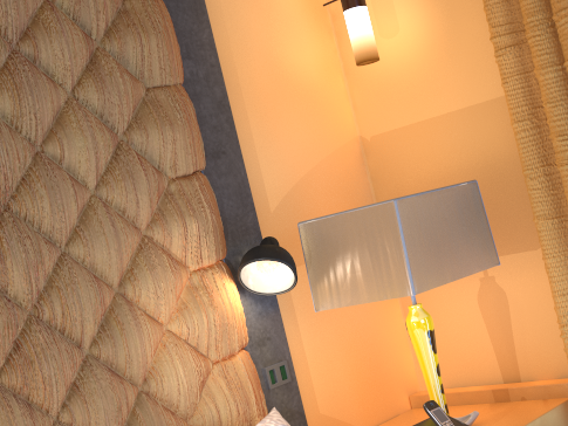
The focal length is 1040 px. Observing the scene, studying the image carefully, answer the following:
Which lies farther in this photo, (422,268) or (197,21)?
(197,21)

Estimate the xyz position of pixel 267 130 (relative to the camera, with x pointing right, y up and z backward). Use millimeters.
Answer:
(-58, 293, -3689)

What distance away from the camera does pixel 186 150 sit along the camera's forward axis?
3.27 m

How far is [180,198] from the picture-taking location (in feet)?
10.6

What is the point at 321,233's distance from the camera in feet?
10.9

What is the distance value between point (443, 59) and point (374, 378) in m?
1.20

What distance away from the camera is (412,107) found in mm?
3856

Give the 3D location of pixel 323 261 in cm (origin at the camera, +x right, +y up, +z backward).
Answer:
(13, -16, -334)

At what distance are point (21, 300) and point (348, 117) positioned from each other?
1.67 metres

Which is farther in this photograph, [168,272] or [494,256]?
[494,256]

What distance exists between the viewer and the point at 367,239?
3208mm

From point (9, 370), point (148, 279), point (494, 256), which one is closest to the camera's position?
point (9, 370)

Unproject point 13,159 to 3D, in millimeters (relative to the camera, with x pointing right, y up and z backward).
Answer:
(-730, 144, -2828)

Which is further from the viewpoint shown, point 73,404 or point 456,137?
point 456,137

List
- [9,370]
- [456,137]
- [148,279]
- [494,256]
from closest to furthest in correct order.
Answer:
1. [9,370]
2. [148,279]
3. [494,256]
4. [456,137]

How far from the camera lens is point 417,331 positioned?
338 centimetres

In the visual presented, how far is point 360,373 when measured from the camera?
380 cm

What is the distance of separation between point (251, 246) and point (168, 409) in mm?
645

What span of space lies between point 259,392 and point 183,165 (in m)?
0.76

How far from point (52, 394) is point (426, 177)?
5.55 ft

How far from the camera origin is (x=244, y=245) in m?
3.43

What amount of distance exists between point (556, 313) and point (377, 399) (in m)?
0.82

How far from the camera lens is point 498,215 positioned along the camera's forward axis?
12.1ft
